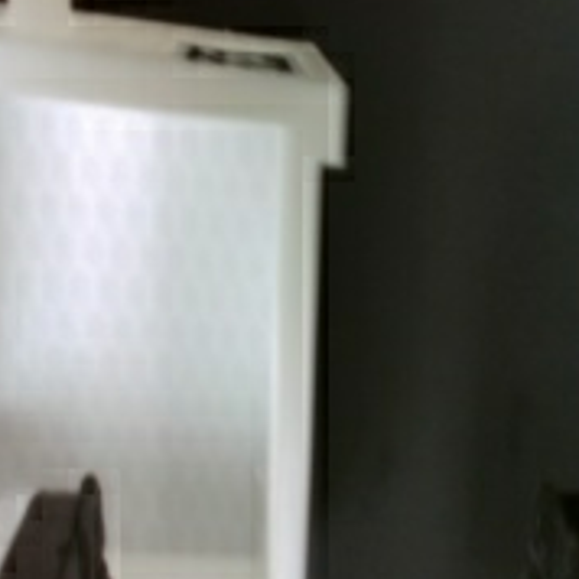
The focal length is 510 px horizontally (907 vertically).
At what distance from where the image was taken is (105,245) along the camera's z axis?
129mm

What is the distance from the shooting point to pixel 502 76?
0.129m

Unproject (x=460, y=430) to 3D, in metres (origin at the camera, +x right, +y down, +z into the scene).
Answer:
(0.048, 0.022, 0.147)

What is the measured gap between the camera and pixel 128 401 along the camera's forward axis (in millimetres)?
137

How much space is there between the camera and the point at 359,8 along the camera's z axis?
0.406 ft

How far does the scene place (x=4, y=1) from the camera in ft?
0.383

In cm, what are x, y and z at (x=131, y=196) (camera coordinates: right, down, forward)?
(-3.9, -1.3, 12.7)

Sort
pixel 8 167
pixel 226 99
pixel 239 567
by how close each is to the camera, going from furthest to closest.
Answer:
pixel 239 567, pixel 8 167, pixel 226 99

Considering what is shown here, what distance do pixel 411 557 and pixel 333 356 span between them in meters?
0.044

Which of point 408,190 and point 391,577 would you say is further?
point 391,577

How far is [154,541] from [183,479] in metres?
0.014

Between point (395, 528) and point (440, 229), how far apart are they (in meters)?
0.051

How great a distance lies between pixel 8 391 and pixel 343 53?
0.099 metres

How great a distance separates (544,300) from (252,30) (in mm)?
89

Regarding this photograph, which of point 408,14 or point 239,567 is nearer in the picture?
point 408,14

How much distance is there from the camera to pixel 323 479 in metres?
0.147

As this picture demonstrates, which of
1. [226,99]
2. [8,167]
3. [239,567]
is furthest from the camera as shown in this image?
[239,567]

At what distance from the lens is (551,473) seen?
0.152 meters

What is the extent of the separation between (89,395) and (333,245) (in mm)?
68

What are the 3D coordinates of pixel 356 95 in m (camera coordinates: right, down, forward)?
(0.017, -0.027, 0.127)

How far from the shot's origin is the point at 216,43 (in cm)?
11.8

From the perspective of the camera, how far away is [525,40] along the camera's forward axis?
0.128m

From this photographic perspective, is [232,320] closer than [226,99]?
No
